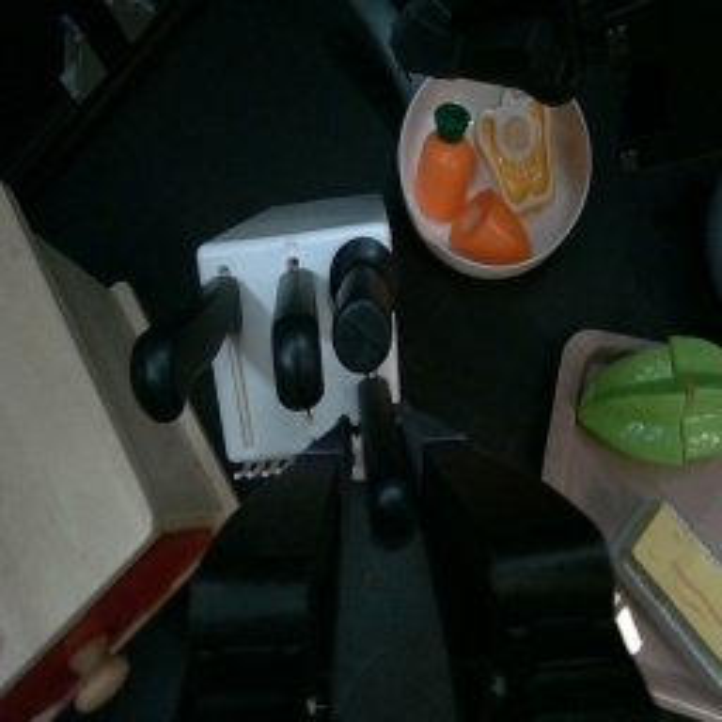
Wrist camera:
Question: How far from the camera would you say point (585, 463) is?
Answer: 26.6cm

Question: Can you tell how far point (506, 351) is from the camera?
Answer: 28.3cm

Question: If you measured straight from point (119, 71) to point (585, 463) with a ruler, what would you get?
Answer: 40.0cm

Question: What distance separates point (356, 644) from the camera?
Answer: 26.0cm

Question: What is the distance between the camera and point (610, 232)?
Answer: 29.0cm

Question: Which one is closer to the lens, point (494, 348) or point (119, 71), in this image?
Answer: point (494, 348)

